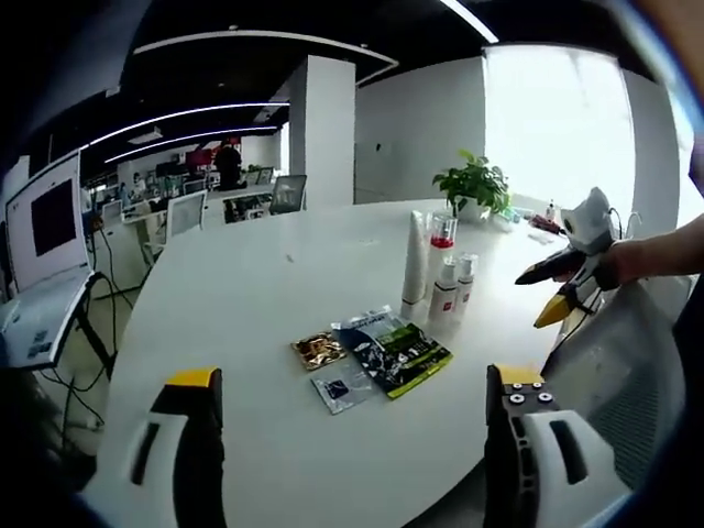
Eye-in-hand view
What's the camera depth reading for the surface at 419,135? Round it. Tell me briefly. 9 ft.
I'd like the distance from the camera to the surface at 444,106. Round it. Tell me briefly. It's about 7 ft away.
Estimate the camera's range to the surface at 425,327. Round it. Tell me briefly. Its depth is about 1 ft.
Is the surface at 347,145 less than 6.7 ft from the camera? no
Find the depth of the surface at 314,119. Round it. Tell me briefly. Approximately 8 ft.
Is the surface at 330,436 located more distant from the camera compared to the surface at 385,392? no
